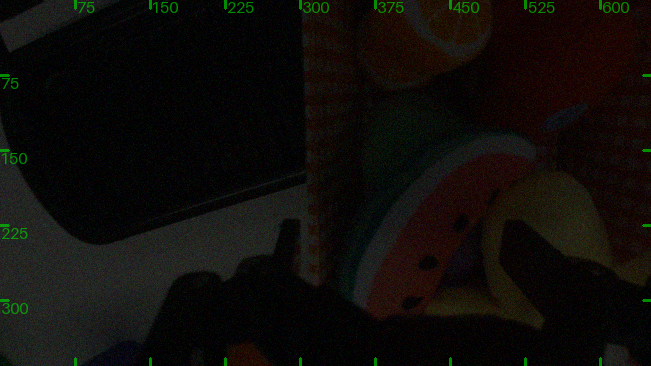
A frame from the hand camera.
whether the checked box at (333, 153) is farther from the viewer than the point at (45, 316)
no
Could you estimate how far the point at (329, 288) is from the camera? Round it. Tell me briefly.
Relative to the camera, the point at (329, 288) sits at a depth of 10 centimeters.
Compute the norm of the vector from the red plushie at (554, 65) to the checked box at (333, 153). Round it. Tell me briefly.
distance from the red plushie at (554, 65) to the checked box at (333, 153) is roughly 11 centimeters
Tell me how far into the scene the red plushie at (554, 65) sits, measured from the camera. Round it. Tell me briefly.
The camera is separated from the red plushie at (554, 65) by 17 centimeters.
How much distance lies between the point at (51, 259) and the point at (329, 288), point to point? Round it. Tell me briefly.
The 3D distance between the point at (51, 259) and the point at (329, 288) comes to 35 centimeters.
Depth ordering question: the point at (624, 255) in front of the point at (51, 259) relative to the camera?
yes
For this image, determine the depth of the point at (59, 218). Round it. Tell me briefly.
The distance between the lens and the point at (59, 218) is 30 centimeters.
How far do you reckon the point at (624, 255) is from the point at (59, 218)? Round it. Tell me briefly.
Straight-line distance, the point at (624, 255) to the point at (59, 218): 39 centimeters.
